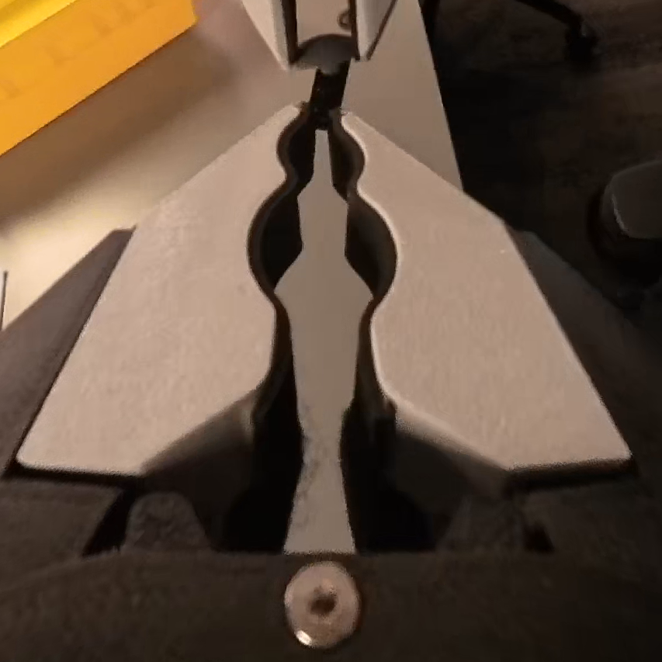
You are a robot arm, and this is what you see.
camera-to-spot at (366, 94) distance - 0.51 m
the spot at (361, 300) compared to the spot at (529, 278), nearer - the spot at (529, 278)
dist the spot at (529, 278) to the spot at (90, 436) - 0.06 m
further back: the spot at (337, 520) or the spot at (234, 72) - the spot at (234, 72)
